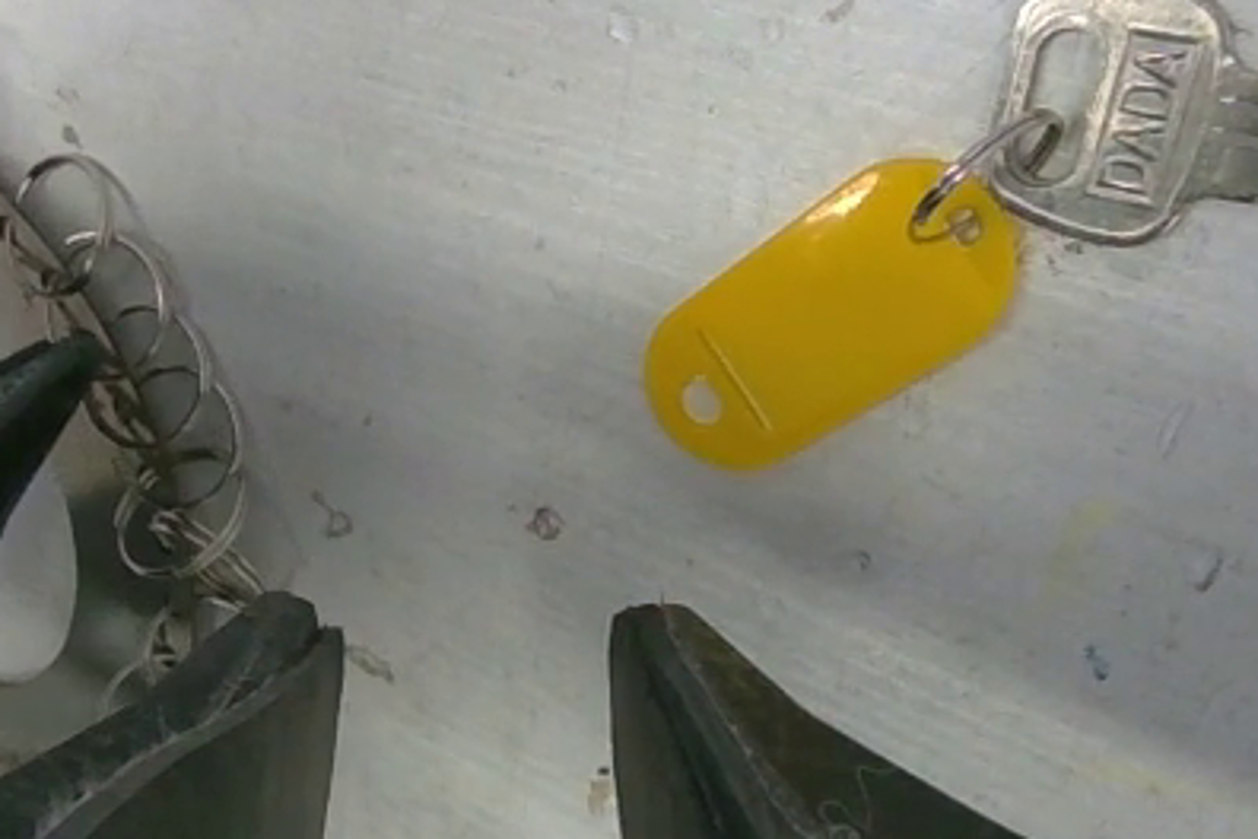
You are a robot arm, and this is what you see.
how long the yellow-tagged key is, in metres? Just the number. 0.048
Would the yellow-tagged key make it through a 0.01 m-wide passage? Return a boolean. false
